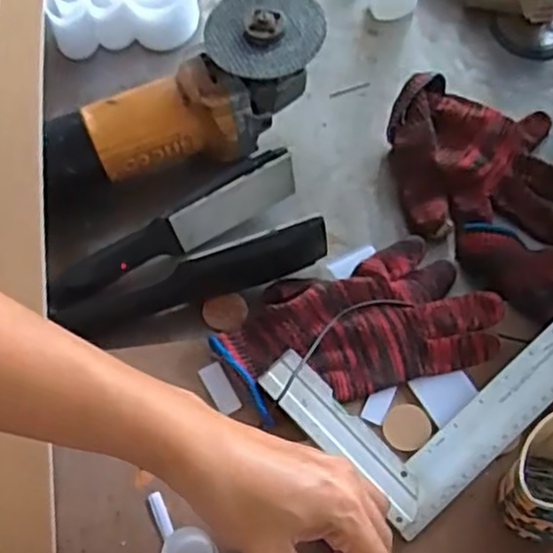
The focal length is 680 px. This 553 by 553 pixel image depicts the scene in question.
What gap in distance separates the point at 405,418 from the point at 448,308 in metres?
0.086

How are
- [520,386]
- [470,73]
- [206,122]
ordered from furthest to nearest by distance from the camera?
[470,73]
[206,122]
[520,386]

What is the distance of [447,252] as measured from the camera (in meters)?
0.573

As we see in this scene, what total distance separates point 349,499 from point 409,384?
140 mm

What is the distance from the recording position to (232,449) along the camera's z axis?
364 mm

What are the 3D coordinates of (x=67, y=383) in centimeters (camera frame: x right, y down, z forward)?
(-10.7, 5.7, 35.1)

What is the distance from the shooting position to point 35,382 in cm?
34.6

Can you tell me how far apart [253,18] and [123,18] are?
148 millimetres

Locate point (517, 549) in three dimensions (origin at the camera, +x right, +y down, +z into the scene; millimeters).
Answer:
(163, 184, 427)

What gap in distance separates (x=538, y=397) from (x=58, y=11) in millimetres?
491

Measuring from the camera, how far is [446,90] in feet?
2.071

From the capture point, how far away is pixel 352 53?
2.169 feet

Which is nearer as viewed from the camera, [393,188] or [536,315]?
[536,315]

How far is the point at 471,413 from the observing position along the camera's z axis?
458 millimetres

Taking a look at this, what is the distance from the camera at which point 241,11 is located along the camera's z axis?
1.813ft

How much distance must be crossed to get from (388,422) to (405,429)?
0.043 ft

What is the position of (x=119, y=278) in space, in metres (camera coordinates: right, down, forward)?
(-0.119, 0.007, 0.535)

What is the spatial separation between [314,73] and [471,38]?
14.9 centimetres

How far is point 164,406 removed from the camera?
36.5 centimetres

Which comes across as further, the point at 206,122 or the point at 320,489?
the point at 206,122

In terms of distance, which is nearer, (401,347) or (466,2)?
(401,347)

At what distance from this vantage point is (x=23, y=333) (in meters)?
0.358

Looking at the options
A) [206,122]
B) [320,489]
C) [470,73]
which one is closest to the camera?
[320,489]
